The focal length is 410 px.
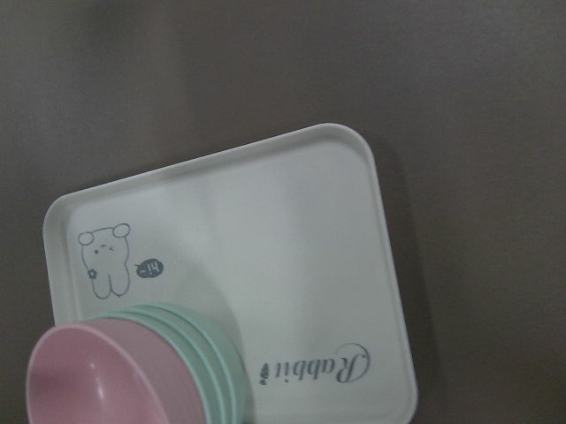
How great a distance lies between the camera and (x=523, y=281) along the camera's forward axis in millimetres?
245

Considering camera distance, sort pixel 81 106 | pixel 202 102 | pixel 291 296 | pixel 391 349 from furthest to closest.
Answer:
pixel 81 106
pixel 202 102
pixel 291 296
pixel 391 349

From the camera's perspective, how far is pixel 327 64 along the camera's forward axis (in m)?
0.293

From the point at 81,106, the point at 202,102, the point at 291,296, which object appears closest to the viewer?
the point at 291,296

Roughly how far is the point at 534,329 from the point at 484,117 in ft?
0.434

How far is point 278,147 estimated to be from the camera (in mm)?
300

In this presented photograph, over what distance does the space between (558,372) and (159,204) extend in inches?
11.73

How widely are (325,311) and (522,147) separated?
163mm

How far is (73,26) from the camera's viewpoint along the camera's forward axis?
1.238 feet

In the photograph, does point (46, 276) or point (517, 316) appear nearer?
point (517, 316)

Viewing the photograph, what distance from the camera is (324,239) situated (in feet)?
0.939

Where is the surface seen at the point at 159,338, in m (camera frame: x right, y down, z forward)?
(-0.075, 0.078, 0.247)

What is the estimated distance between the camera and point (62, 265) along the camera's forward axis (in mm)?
366

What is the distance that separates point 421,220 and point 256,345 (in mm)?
147

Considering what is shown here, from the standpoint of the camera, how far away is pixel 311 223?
29.0 centimetres

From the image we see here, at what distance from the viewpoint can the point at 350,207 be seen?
11.05 inches

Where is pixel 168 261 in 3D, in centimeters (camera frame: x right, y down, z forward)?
(-9.3, 4.2, 33.3)

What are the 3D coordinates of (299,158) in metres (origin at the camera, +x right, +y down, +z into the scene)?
(0.012, -0.038, 0.295)

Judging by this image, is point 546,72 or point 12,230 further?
point 12,230

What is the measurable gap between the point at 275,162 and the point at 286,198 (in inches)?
1.10

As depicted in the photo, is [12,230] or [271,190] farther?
[12,230]

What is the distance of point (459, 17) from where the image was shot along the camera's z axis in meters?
0.264

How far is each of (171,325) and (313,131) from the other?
16.2 cm
